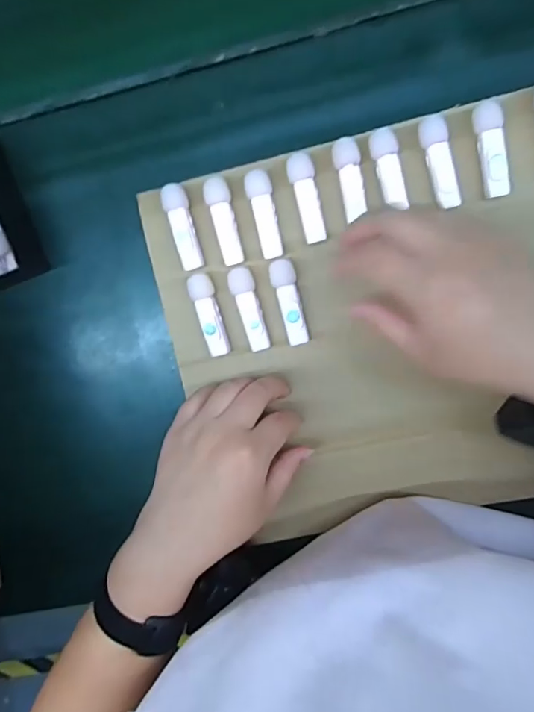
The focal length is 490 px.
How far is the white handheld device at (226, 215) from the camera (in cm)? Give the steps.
Edges: (212, 176), (235, 265)
Actual size: about 6.9 cm
Size in the image = sqrt((235 - 212)^2 + (265 - 176)^2) = 92 px
Distance = focal length * actual size / size in the image = 490 * 6.9 / 92 = 36.8 cm
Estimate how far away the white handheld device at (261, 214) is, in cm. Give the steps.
Edges: (253, 170), (276, 258)
Actual size: about 6.8 cm
Size in the image = sqrt((276 - 253)^2 + (258 - 170)^2) = 91 px
Distance = focal length * actual size / size in the image = 490 * 6.8 / 91 = 36.6 cm
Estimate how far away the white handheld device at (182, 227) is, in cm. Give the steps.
Edges: (169, 184), (197, 269)
Actual size: about 6.8 cm
Size in the image = sqrt((197 - 169)^2 + (269 - 184)^2) = 89 px
Distance = focal length * actual size / size in the image = 490 * 6.8 / 89 = 37.4 cm
